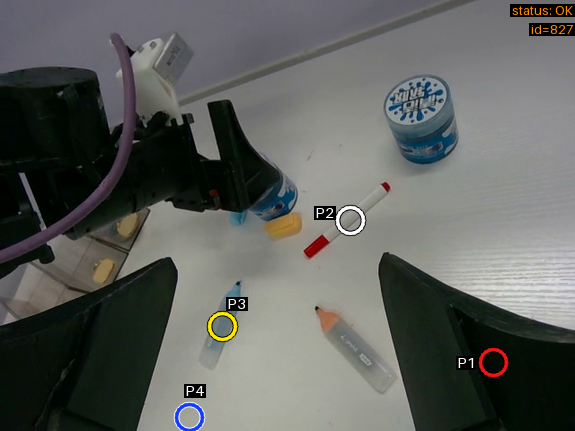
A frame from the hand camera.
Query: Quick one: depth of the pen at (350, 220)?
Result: about 40.3 cm
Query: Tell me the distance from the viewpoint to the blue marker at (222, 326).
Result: about 42.0 cm
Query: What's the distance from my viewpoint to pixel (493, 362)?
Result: about 6.6 cm
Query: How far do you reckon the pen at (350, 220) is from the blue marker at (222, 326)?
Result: about 19.5 cm
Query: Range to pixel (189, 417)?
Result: about 40.0 cm
